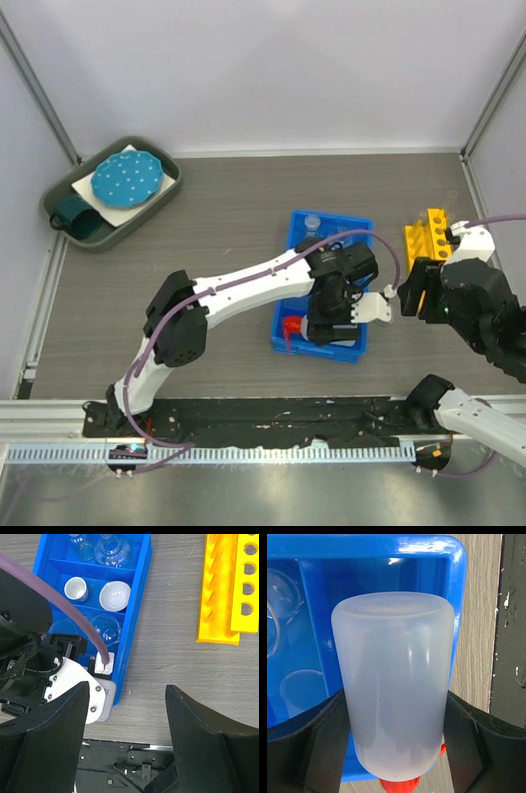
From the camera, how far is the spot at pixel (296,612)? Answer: 19.4 cm
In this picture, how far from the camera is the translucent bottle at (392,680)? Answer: 9.3 cm
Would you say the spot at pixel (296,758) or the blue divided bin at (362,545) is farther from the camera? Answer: the blue divided bin at (362,545)
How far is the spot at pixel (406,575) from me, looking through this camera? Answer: 18.7 cm
